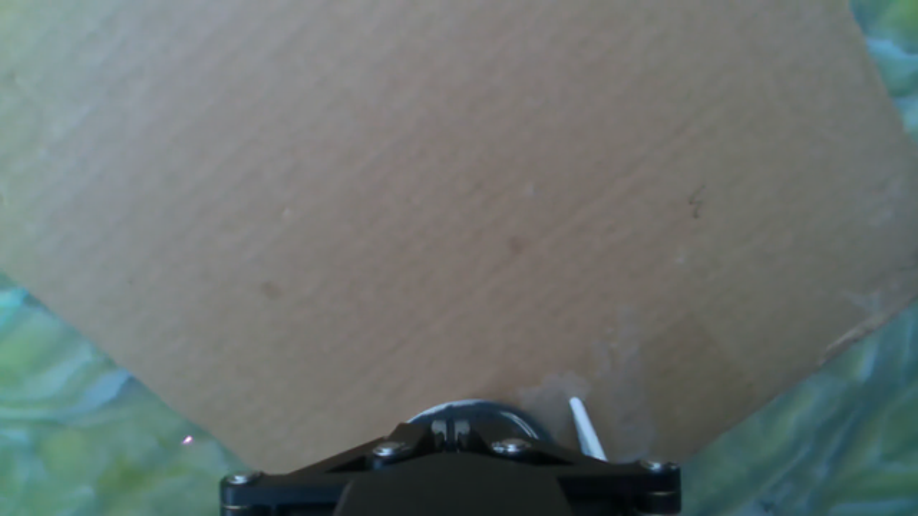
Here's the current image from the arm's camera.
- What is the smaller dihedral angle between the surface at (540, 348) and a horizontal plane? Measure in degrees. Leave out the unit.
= 1
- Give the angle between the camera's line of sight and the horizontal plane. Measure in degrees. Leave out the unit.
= 67
